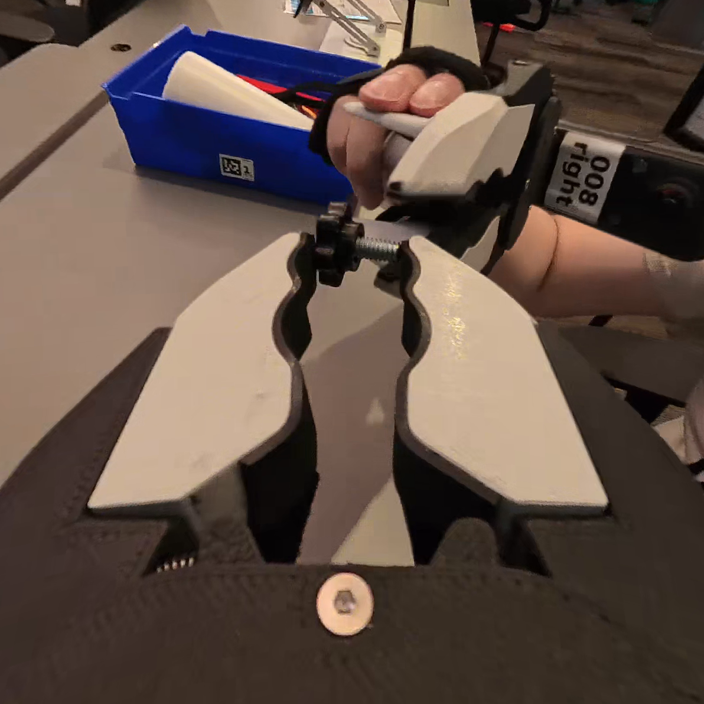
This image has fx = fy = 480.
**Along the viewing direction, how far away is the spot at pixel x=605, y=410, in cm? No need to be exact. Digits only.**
8

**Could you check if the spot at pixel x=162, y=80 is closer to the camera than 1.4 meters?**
yep

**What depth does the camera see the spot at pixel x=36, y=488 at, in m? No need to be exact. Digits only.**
0.07

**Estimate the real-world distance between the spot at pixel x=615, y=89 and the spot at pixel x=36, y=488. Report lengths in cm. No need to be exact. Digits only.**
341

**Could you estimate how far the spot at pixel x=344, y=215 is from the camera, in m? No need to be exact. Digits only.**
0.13

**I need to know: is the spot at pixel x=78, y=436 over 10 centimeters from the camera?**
nope

